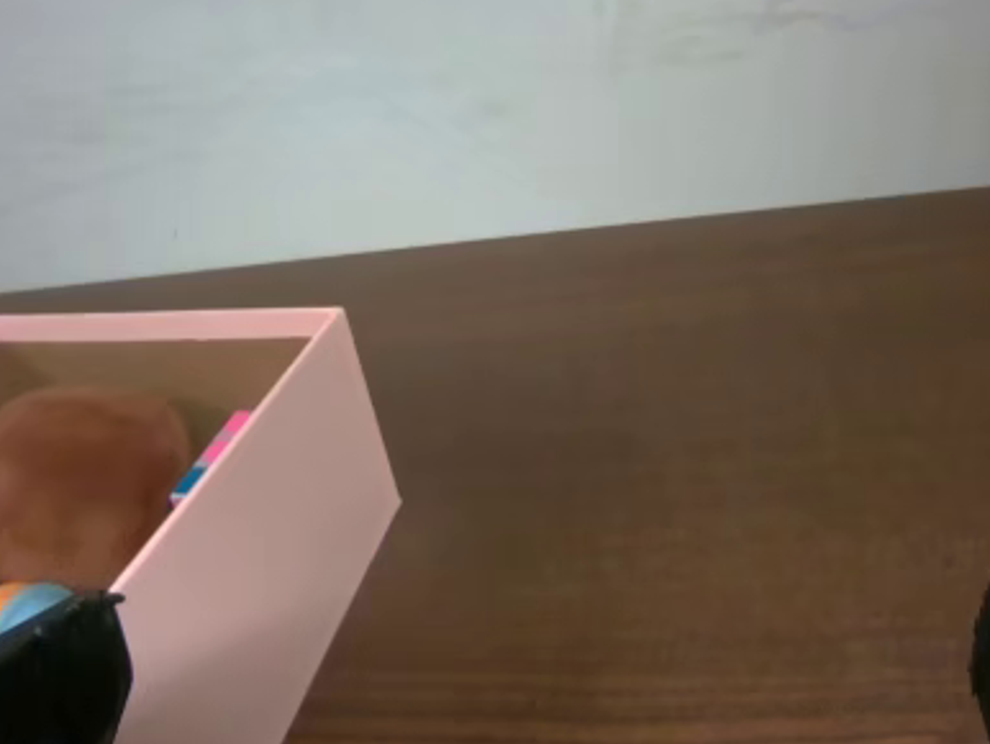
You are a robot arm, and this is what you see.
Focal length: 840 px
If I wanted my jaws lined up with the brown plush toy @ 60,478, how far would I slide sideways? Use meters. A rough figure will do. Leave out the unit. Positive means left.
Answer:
0.18
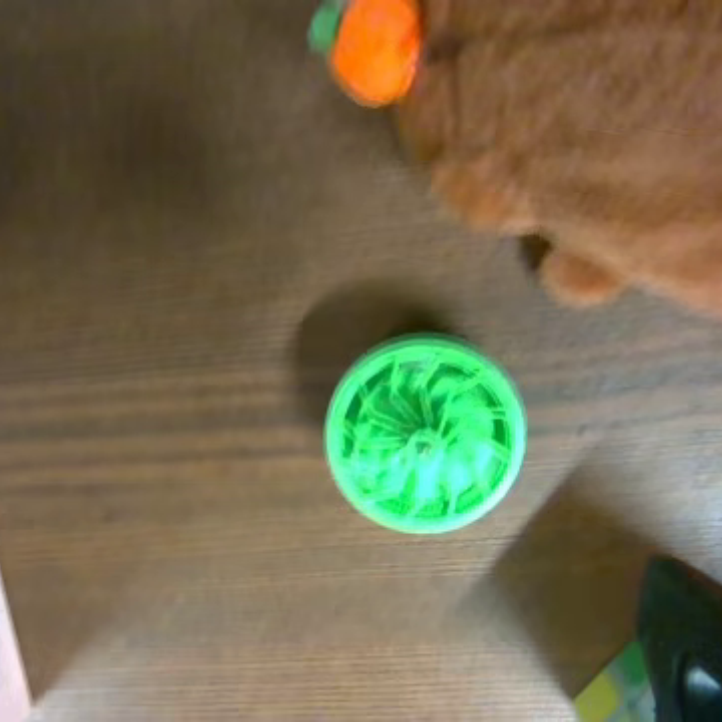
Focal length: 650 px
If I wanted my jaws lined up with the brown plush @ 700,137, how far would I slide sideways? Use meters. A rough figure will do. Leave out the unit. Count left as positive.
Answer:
-0.07
